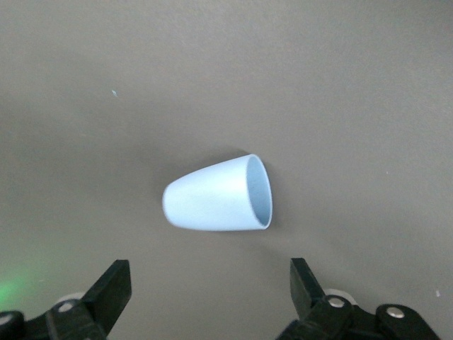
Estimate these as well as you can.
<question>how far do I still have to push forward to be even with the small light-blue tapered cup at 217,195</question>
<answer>10.1 cm.</answer>
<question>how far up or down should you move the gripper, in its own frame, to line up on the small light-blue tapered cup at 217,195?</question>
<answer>Up: 3.3 cm.</answer>
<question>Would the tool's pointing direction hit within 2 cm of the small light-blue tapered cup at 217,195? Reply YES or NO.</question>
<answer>NO.</answer>
